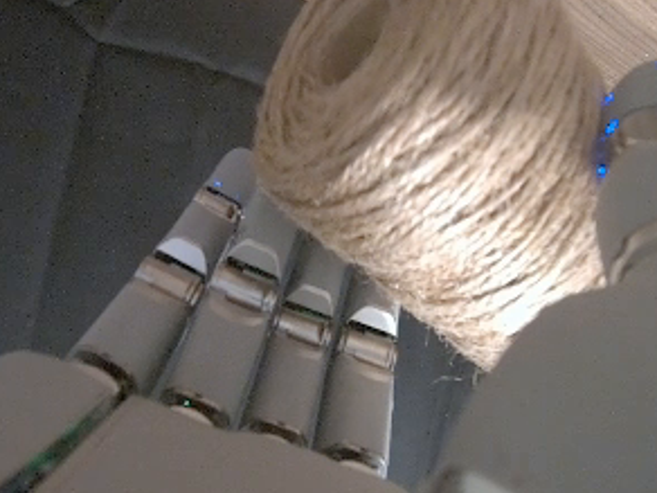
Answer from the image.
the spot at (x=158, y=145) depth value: 433 mm
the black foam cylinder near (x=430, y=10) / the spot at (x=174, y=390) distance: Not found
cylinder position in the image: (x=442, y=120)
